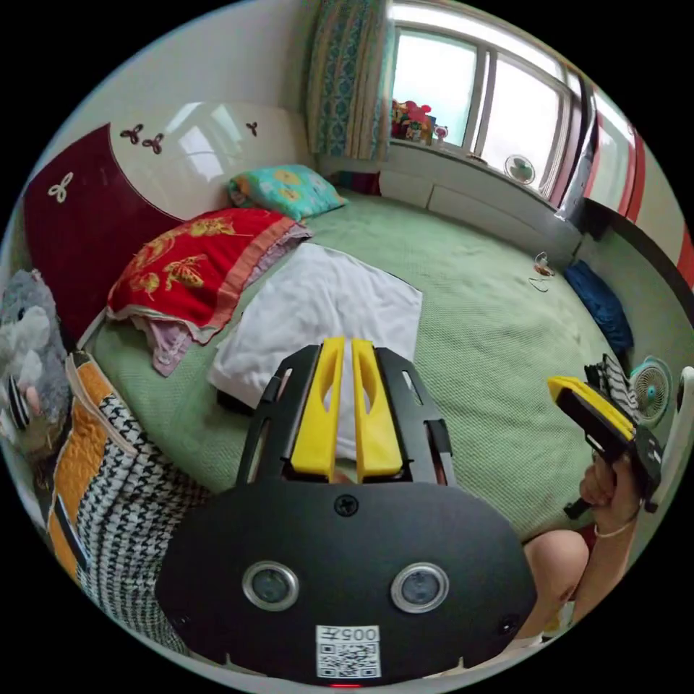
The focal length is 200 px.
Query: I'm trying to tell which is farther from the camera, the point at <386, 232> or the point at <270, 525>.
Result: point at <386, 232>
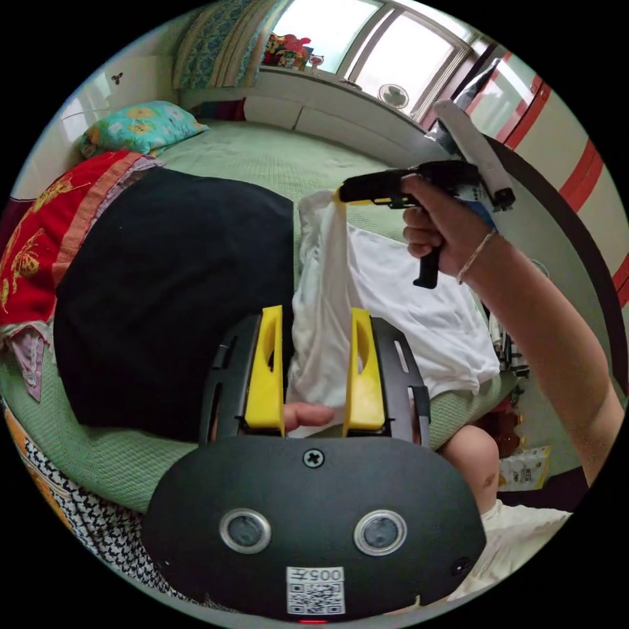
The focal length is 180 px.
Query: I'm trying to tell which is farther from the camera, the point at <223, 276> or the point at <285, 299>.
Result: point at <285, 299>
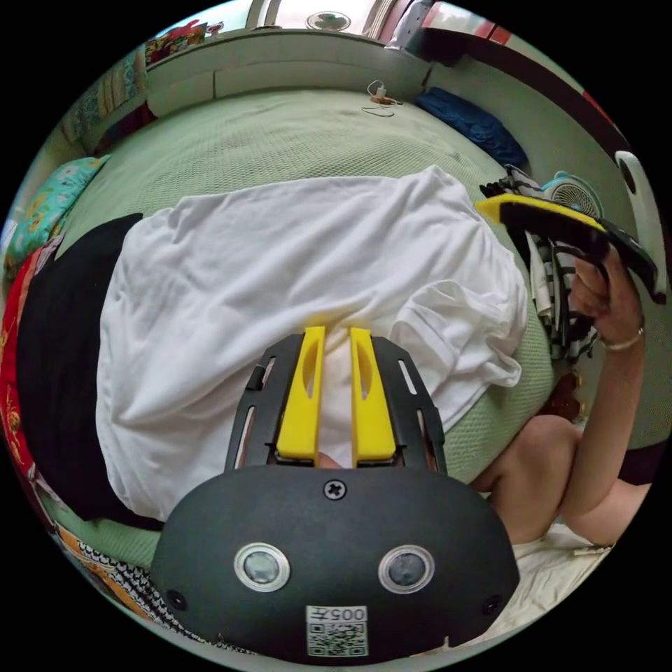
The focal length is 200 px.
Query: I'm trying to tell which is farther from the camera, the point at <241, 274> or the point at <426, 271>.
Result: point at <426, 271>
